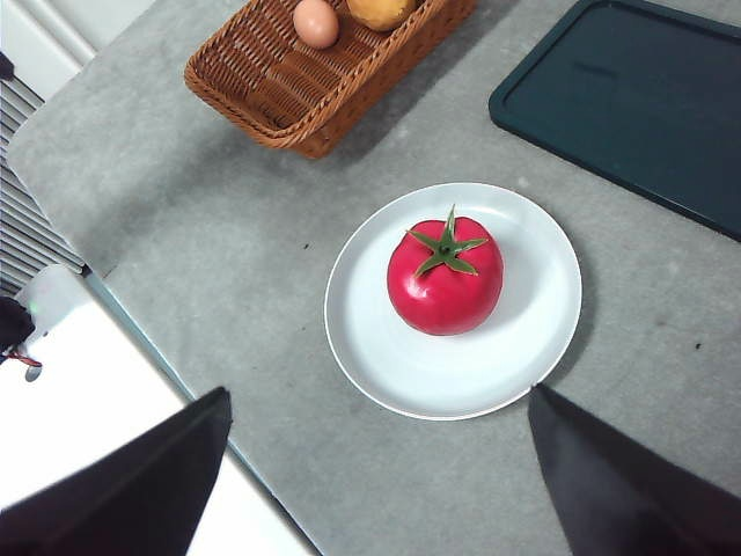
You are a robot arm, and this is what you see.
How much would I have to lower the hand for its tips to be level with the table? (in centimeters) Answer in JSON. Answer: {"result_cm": 23.7}
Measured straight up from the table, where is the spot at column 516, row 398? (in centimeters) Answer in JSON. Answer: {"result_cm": 1.5}
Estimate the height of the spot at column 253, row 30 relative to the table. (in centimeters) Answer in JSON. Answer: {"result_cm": 4.7}
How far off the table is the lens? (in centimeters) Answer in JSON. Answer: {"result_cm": 35.4}
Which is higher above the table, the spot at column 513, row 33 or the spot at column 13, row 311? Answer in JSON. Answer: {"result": "spot at column 13, row 311"}
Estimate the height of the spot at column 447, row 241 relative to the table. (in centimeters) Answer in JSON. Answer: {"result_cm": 6.5}
